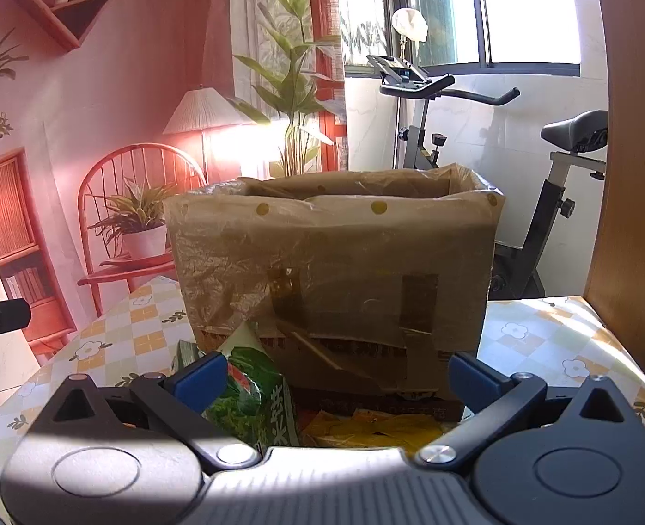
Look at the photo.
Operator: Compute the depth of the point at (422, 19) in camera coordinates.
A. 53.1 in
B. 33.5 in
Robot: A.
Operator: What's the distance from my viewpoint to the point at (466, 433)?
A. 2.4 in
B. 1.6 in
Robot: A.
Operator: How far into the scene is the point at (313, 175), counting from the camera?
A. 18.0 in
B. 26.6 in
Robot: A.
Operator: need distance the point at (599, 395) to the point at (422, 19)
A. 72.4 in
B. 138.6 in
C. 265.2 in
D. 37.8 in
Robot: A.
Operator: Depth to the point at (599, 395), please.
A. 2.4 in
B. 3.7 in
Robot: A.
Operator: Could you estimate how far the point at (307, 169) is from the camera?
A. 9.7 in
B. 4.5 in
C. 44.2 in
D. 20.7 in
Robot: C.
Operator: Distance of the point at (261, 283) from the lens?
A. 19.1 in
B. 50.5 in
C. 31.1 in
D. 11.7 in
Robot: D.
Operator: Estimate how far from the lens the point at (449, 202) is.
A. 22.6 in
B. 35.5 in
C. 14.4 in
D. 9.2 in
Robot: D.
